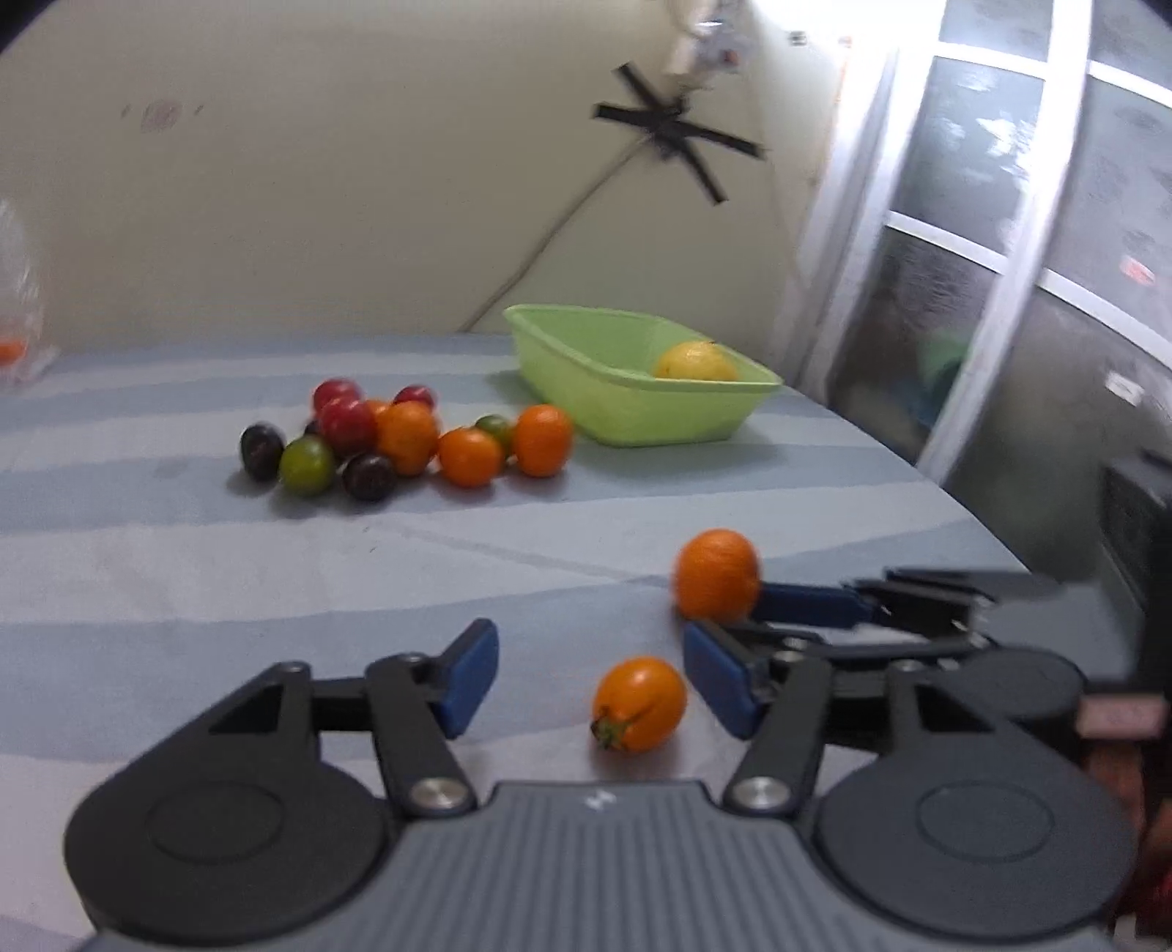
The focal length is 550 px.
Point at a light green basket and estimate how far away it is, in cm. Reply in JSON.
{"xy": [587, 362], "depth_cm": 31.0}
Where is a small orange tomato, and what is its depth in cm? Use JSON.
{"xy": [641, 698], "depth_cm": 14.5}
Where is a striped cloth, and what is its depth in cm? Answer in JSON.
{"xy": [156, 580], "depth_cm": 16.1}
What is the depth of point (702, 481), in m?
0.33
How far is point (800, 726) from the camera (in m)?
0.07
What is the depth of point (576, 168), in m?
0.46
